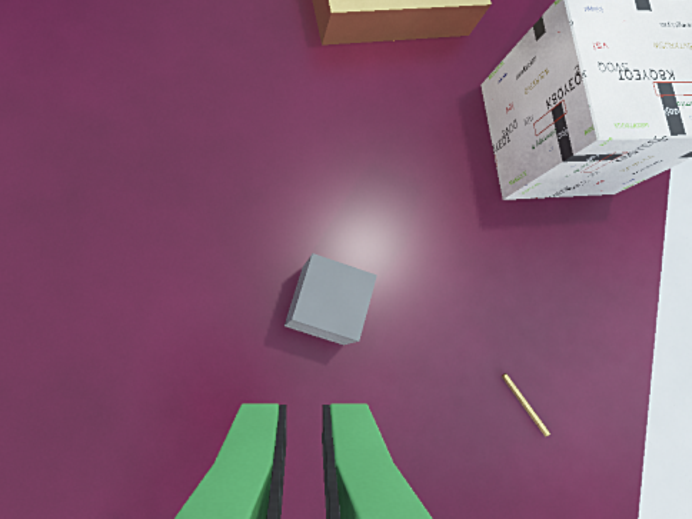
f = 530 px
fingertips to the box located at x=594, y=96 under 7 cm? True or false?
false

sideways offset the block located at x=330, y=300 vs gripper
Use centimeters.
right 1.1 cm

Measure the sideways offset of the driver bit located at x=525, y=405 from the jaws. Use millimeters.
right 108 mm

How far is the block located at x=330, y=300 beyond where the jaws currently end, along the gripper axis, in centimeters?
10.9 cm

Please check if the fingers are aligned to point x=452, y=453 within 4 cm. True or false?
false

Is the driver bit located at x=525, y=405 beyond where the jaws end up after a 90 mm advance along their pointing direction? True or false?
true

